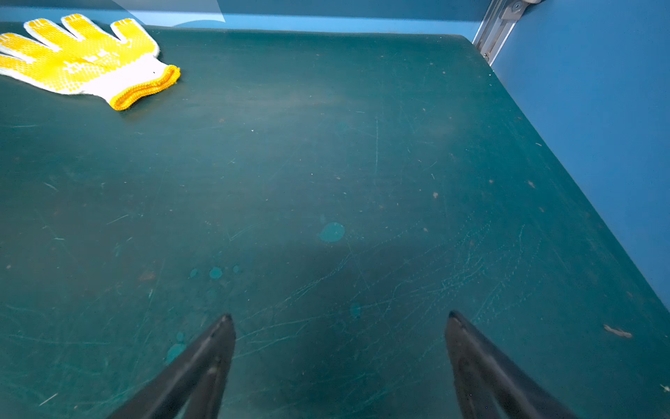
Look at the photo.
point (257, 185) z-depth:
20.8 cm
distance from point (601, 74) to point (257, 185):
37.8 cm
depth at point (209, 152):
22.3 cm
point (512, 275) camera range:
18.2 cm
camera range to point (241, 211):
19.3 cm
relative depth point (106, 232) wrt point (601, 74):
-7.8 cm
